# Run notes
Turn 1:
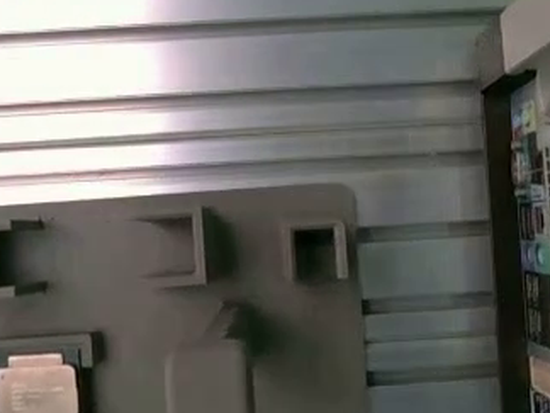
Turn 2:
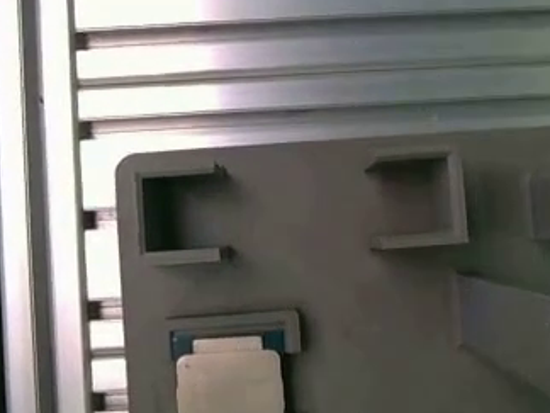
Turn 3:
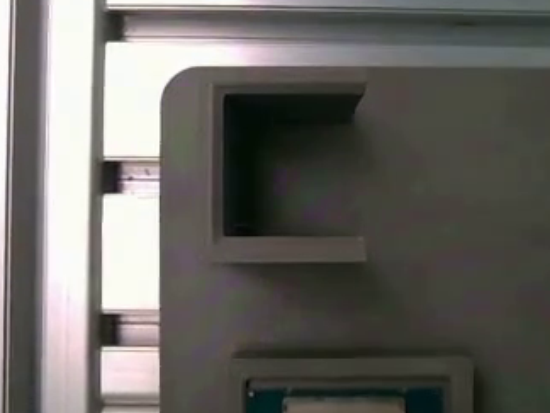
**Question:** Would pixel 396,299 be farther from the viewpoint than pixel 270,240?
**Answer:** yes

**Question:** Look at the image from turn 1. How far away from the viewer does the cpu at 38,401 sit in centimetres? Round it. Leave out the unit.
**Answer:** 35

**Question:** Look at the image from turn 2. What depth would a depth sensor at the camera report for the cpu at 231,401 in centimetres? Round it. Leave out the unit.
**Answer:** 27

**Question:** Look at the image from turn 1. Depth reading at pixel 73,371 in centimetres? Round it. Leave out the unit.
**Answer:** 35

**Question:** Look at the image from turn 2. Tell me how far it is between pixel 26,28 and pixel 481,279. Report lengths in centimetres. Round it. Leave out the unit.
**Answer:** 22

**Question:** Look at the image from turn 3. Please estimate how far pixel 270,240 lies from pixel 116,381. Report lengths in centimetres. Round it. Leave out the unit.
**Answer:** 7

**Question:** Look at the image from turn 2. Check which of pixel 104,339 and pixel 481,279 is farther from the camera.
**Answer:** pixel 104,339

